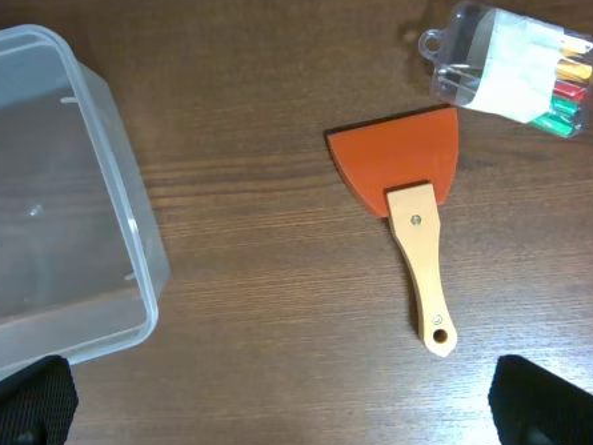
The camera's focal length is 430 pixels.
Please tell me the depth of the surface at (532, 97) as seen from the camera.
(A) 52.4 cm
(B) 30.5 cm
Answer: B
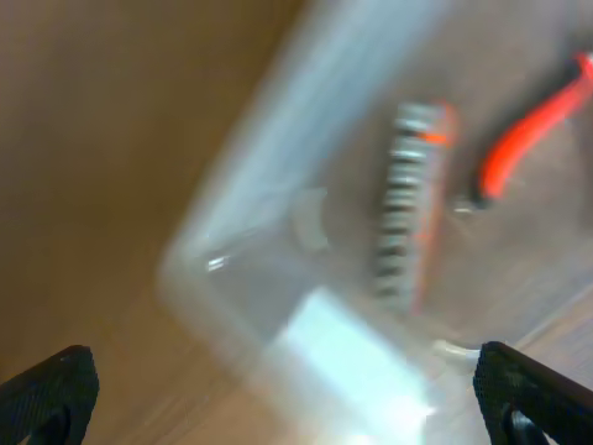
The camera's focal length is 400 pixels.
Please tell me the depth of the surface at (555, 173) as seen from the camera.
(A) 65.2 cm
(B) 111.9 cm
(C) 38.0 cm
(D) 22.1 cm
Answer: D
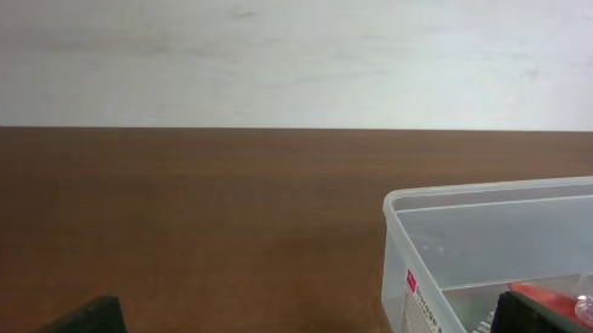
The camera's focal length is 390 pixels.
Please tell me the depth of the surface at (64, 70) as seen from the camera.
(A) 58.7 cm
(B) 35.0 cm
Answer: A
